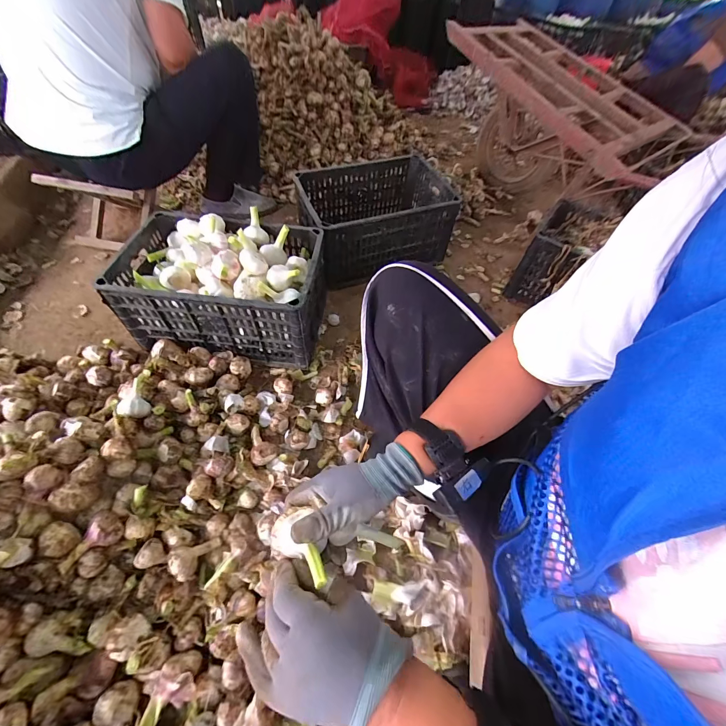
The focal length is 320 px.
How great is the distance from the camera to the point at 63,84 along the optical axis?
2.479 ft

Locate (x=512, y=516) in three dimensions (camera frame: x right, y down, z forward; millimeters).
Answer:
(156, 160, 336)

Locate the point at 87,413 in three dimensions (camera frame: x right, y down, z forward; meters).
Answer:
(-0.588, 0.107, 0.688)

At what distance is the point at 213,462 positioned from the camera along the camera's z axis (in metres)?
0.61

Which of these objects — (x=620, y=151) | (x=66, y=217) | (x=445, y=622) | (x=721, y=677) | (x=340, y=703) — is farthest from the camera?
(x=66, y=217)

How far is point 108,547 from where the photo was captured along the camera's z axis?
0.54m

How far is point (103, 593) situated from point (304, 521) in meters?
0.46

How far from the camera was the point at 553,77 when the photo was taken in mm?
1316

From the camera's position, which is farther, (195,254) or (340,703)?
(195,254)

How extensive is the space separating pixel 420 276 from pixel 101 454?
61.8 centimetres

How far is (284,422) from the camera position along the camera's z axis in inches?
29.12

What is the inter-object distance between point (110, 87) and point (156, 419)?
2.720 feet

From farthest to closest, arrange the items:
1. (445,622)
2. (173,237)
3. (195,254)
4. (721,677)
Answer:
(173,237) > (195,254) > (445,622) > (721,677)

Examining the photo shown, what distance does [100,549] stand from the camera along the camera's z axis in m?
0.53

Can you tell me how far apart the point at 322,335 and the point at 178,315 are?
365mm

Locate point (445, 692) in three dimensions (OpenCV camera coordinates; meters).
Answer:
(0.063, 0.254, 0.249)

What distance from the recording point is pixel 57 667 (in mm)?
464

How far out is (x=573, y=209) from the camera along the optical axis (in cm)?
105.1

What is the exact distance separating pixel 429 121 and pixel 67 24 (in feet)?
6.54

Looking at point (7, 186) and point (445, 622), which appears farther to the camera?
point (7, 186)

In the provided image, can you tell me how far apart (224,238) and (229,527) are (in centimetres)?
62.2

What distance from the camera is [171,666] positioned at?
0.47 metres

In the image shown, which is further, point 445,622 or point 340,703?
point 445,622
